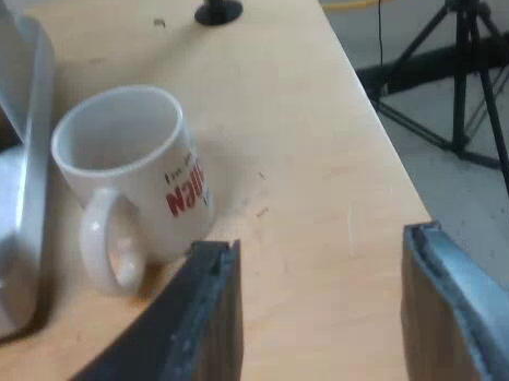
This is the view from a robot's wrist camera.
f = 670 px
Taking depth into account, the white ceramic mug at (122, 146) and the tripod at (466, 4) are 86.7 centimetres apart.
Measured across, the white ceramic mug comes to 7.5 centimetres.
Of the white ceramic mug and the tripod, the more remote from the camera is the tripod.
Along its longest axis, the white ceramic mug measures 11.7 centimetres.
